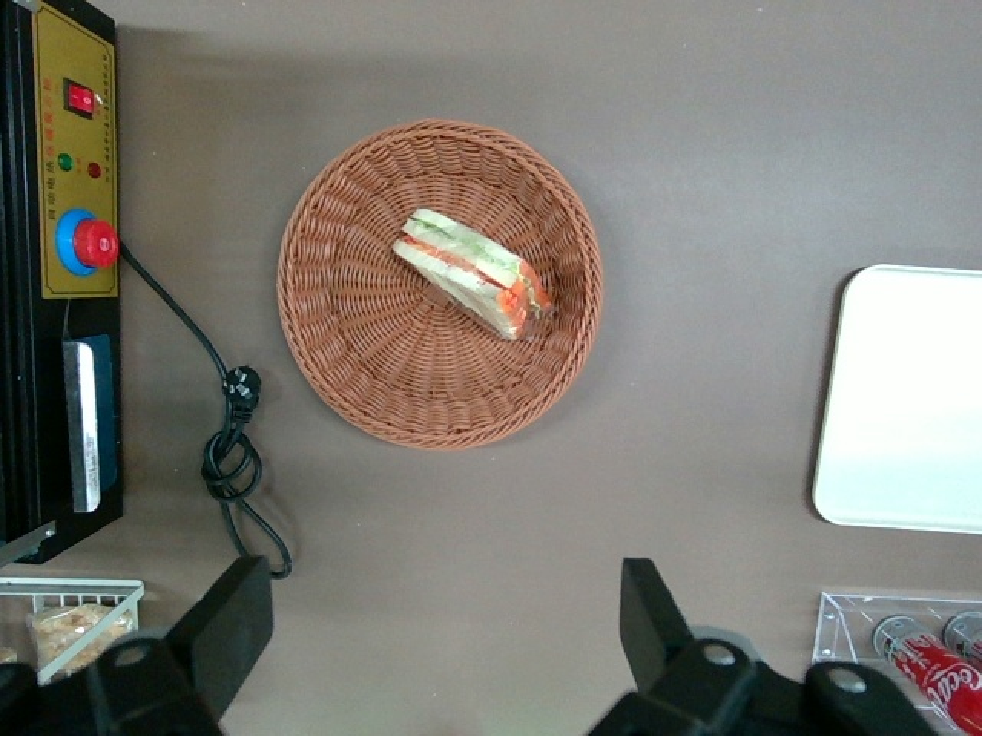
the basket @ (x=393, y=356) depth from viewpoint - 0.586 m.
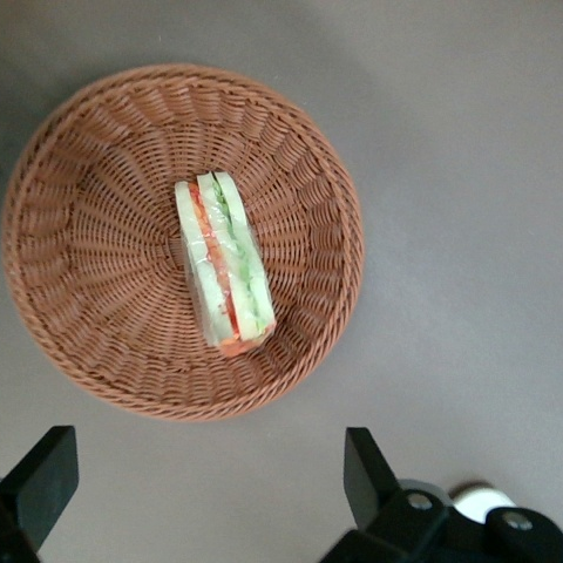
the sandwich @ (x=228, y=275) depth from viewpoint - 0.323 m.
